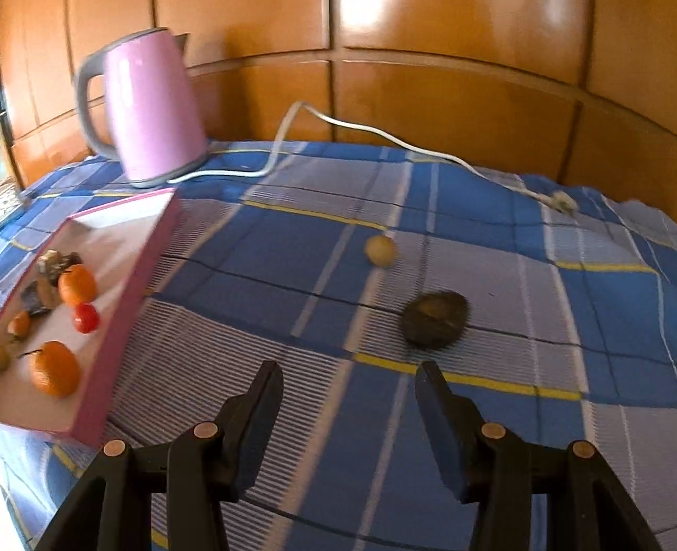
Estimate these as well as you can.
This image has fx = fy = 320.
The estimated depth of pixel (366,74) from the camera is 42.3 cm.
Of pixel (274,176) and pixel (353,137), the camera is closer to pixel (274,176).
Of the two, pixel (568,220) and pixel (195,119), the farther is pixel (195,119).
From where the picture was taken, pixel (328,240) is about 29.9 cm away.
The range from the camera to pixel (265,217) is 33.0 cm.
